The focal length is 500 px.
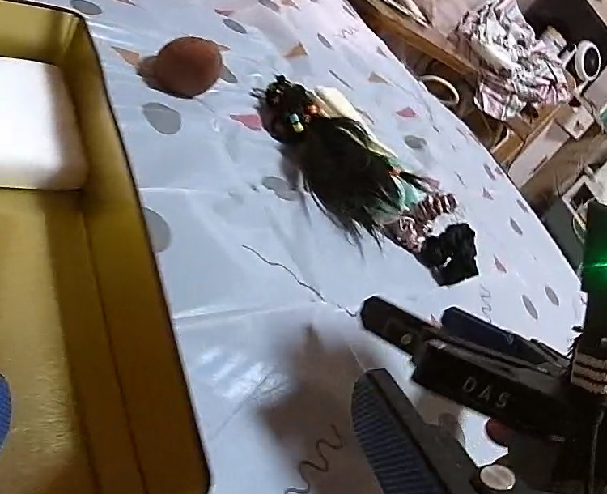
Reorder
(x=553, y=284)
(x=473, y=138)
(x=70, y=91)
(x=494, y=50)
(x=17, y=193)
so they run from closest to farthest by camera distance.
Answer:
(x=17, y=193), (x=70, y=91), (x=553, y=284), (x=473, y=138), (x=494, y=50)

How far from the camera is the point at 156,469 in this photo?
155mm

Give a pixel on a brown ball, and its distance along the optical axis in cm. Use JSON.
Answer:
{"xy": [188, 66], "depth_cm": 34.7}

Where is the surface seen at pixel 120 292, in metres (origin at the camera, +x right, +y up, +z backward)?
(-0.072, -0.019, -0.187)

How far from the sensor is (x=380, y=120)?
61.4cm

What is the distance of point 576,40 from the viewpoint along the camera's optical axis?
2.220 meters

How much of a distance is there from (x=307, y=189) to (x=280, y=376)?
178 mm

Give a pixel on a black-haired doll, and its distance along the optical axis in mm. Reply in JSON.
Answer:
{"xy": [345, 163], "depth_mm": 392}

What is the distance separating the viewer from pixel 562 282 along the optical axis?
69.5 cm

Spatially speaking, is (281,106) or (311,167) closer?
(311,167)

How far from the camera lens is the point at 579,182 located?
2.667m

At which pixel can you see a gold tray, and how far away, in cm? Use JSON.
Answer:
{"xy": [147, 253], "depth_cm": 17.0}

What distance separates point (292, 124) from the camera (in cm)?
41.1

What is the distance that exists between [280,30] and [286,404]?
49.1 centimetres

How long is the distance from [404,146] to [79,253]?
0.464m

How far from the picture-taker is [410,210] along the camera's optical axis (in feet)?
1.409

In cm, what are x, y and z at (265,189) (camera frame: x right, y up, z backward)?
(-2.7, 4.1, -34.9)

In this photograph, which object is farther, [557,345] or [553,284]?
[553,284]

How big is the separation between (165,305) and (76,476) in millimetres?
74

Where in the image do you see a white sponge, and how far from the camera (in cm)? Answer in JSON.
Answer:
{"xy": [26, 135], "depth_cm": 21.0}

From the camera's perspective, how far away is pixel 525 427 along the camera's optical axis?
182 millimetres
